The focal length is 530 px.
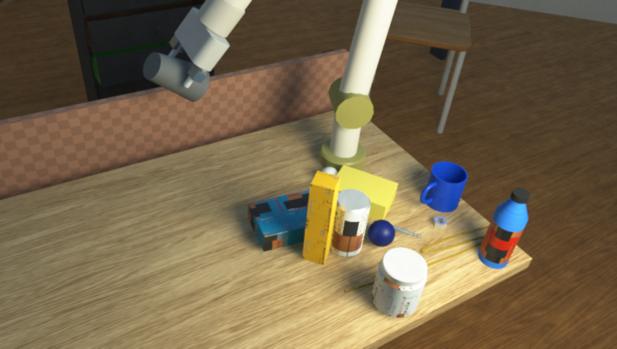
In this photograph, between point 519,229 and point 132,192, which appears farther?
point 132,192

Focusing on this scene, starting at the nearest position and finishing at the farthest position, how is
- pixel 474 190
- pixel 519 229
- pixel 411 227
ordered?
pixel 519 229
pixel 411 227
pixel 474 190

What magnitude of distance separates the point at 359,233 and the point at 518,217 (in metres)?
0.284

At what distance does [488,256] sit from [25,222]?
0.891m

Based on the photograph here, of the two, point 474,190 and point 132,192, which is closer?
point 132,192

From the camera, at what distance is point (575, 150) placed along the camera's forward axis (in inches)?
101.09

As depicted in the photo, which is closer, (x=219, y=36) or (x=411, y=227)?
(x=219, y=36)

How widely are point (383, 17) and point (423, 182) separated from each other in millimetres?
399

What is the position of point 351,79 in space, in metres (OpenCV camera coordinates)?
(0.089, -0.194, 1.091)

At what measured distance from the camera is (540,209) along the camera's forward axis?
2209 mm

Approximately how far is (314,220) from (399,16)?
1804 millimetres

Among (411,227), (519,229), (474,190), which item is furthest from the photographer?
(474,190)

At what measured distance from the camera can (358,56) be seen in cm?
105.9

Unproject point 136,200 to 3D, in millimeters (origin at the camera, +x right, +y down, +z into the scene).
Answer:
(-354, 53, 1097)

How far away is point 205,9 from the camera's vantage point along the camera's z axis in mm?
977

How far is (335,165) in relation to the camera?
120.1 centimetres

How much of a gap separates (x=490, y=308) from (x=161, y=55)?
1.359 meters

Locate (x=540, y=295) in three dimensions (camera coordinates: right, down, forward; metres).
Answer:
(0.802, 0.419, 1.847)

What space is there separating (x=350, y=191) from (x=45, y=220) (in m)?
0.591

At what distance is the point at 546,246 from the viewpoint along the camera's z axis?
6.685ft

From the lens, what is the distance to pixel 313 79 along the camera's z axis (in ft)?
4.623

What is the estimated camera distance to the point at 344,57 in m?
1.422

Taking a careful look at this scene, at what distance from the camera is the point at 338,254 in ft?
3.339
